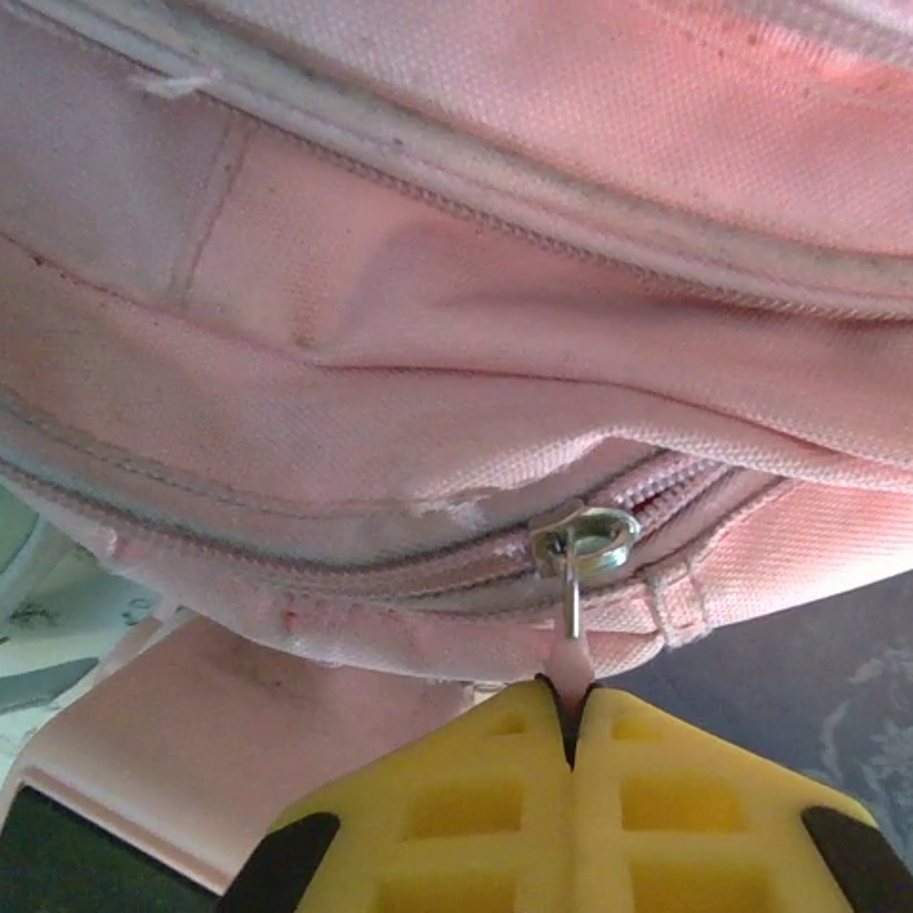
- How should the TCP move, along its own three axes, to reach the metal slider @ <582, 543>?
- 1mm right, then 23mm up, then 8mm forward
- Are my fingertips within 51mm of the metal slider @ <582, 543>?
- Yes
